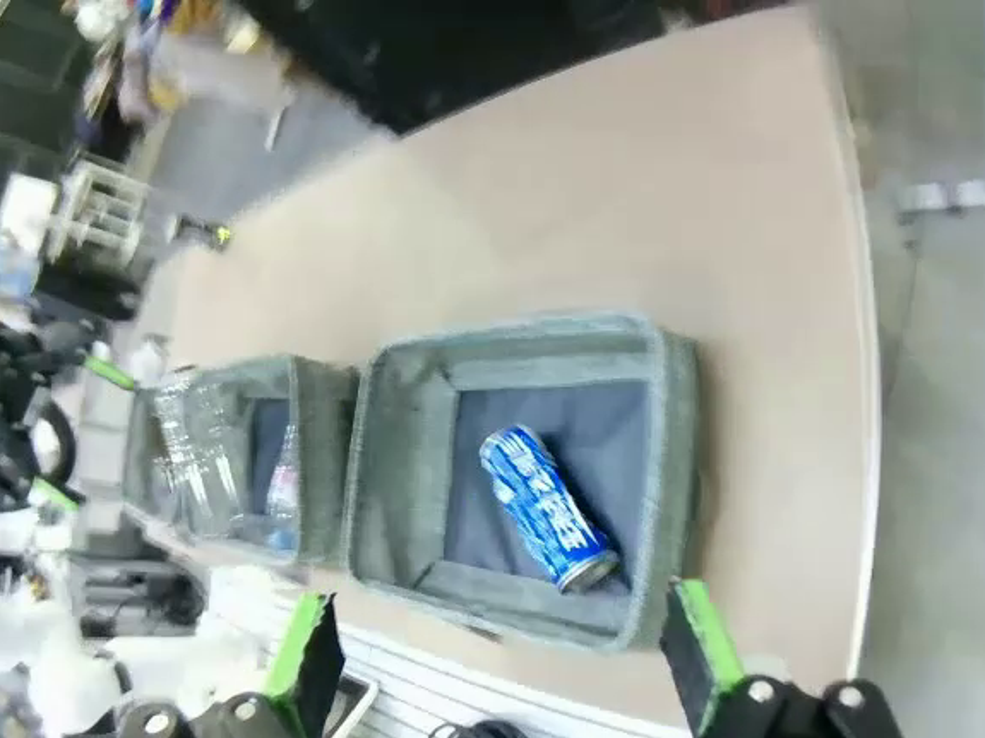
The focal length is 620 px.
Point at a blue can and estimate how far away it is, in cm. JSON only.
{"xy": [576, 555], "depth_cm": 42.3}
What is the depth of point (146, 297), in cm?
400.0
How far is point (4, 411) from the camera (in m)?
0.33
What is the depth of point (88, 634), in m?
2.05
